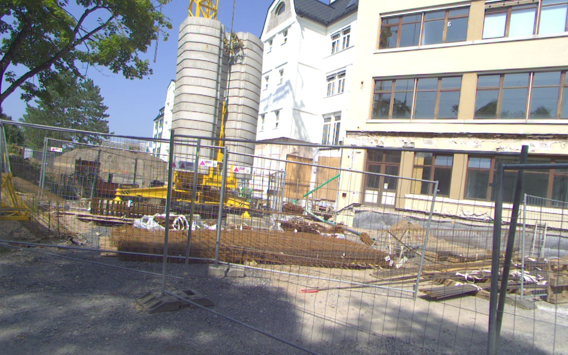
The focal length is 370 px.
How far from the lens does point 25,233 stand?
752cm

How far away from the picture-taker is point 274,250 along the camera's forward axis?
7442 millimetres

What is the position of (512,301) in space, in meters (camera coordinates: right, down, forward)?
(4.14, 2.16, 6.33)

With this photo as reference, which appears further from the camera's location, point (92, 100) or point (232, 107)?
point (92, 100)

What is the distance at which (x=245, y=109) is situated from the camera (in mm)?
13362

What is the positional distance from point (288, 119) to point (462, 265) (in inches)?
1035

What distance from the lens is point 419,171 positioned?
2118cm

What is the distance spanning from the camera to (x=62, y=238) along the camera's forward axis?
23.3 feet

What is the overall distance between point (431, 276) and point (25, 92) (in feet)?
58.7

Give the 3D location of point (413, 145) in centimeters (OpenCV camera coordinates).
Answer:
(758, -182, 2115)

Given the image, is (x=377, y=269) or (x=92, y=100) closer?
(x=377, y=269)

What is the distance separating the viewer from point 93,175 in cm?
1697

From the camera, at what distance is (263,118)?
39275 millimetres

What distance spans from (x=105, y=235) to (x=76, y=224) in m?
1.03

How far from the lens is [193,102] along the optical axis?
493 inches

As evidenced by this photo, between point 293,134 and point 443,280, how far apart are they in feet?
92.0

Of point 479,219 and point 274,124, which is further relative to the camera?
point 274,124

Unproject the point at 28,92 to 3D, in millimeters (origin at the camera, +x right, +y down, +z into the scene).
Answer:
(-11030, -3539, 16593)

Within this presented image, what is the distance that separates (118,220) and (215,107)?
4.73 meters

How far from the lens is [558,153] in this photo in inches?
683

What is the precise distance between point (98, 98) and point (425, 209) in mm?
65124

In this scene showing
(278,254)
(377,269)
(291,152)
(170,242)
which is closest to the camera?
(278,254)

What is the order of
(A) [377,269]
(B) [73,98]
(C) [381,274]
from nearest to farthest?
(C) [381,274] < (A) [377,269] < (B) [73,98]
